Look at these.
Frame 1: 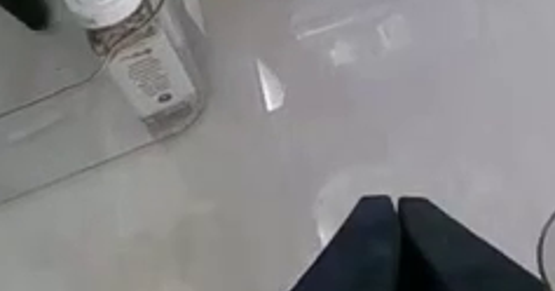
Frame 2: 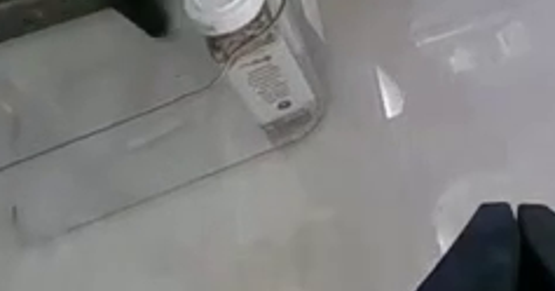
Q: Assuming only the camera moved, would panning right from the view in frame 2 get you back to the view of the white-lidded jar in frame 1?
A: yes
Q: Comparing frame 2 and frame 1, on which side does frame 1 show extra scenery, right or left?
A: right
